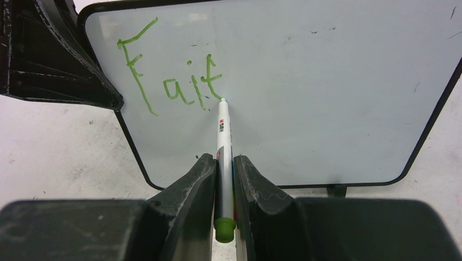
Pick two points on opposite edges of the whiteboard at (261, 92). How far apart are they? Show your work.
Physical size: about 27.7 cm
Opposite edges: (121, 93), (448, 92)
Size in pixels = sqrt((448 - 121)^2 + (93 - 92)^2) = 327 px
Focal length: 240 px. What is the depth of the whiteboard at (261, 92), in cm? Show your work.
Distance from the camera = focal length * physical size / size in pixels = 240 * 27.7 / 327 = 20.3 cm
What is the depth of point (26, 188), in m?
0.34
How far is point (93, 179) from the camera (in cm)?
33.3
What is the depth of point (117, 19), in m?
0.17
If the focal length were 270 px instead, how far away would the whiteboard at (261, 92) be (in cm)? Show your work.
Distance from the camera = focal length * physical size / size in pixels = 270 * 27.7 / 327 = 22.9 cm
